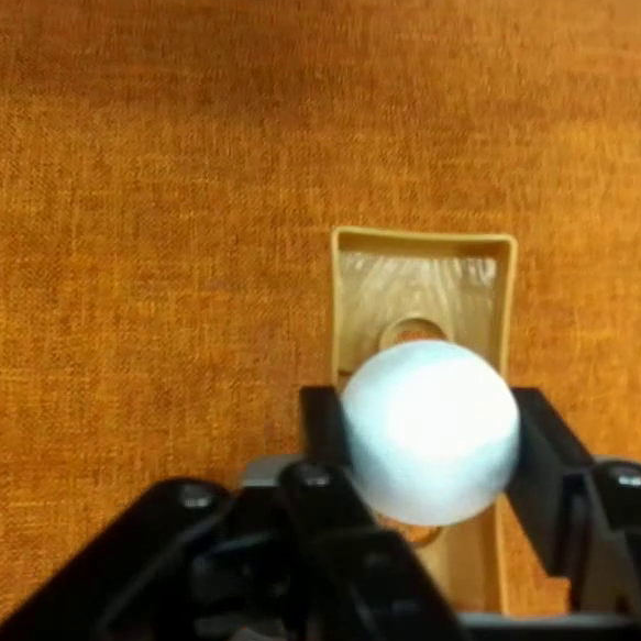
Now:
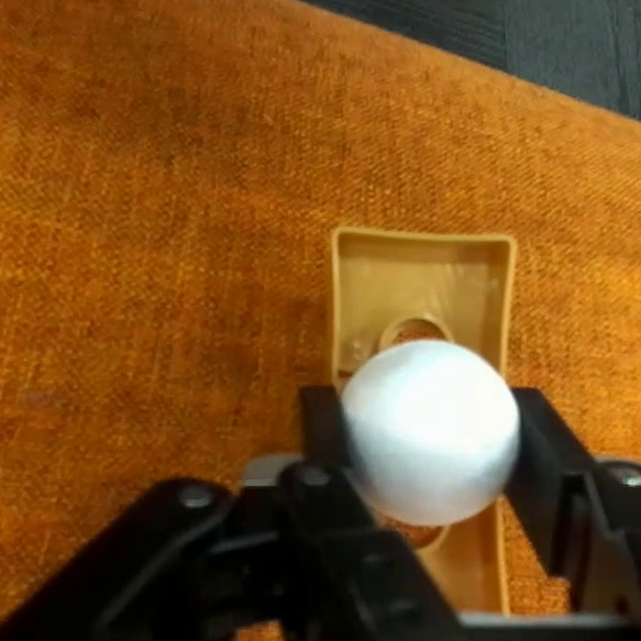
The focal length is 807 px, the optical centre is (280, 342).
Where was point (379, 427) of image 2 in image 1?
moved
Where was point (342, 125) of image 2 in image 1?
[373, 65]
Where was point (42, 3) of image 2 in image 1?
[169, 29]
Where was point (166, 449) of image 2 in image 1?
[295, 295]
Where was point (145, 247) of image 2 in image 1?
[262, 177]
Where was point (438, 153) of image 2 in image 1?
[441, 69]
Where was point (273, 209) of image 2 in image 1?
[335, 135]
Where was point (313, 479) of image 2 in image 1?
on the gripper
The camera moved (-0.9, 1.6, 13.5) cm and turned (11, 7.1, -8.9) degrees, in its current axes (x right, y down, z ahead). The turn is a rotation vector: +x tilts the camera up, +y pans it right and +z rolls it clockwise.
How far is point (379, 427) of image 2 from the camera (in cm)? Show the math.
Same point in image 1: it moved, so can't triangulate
Depth ≈ 14.8 cm
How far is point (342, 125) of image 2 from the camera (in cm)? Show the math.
Same point in image 1: (373, 65)
Lens distortion: small
With the camera's turn undone = (373, 65) rotated by (-11, -7.1, 8.9) degrees = (299, 240)
Shift in y = 240 − 125 = 115 px
Pixels from centre = 240 − 342 = -102 px
Depth = (focal length × move down − pixels from centre × move ahead) ÷ shift = (807 × 1.6 − (-102) × 13.5) ÷ 115 = (1291.2 − (-1377)) ÷ 115 = 2668.2 ÷ 115 = 23.2 cm
